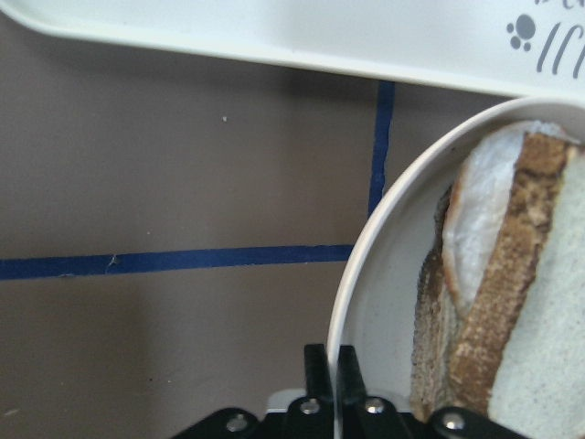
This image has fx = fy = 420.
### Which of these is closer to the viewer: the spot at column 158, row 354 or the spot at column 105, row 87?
the spot at column 105, row 87

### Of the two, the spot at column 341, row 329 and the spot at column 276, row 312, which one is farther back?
the spot at column 276, row 312

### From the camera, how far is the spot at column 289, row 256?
23.0 centimetres

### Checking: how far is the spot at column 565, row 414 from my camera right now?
18.0 centimetres

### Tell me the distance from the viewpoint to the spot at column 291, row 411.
11.3 centimetres

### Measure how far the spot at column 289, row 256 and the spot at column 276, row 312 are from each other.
3.2 centimetres

